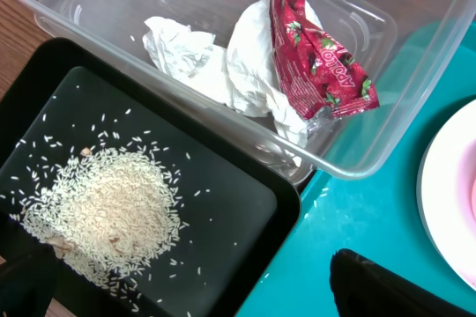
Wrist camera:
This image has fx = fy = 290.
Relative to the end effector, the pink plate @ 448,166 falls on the right.
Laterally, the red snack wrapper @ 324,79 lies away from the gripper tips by 9.5 centimetres right.
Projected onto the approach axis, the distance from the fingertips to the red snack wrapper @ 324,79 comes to 14.3 centimetres.
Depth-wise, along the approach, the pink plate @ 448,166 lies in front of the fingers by 14.8 centimetres.
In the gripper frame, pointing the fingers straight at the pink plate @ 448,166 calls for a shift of 21.9 centimetres right and 4.2 centimetres down.
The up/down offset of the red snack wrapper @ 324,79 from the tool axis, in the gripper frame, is 3.3 centimetres up.
